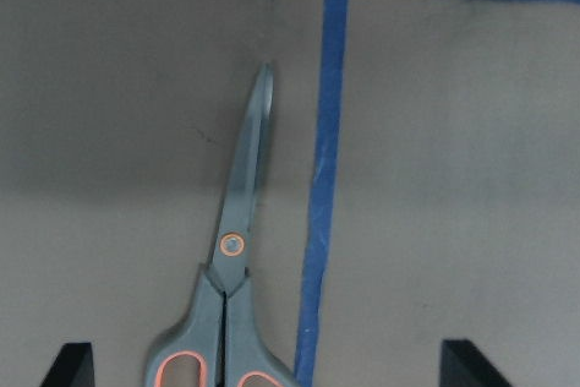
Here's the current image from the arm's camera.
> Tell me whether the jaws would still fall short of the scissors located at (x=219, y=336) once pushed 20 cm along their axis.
nope
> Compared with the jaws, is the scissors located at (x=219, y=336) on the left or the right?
left
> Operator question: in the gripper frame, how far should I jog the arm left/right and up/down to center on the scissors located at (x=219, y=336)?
1.2 cm to the left, 4.0 cm down
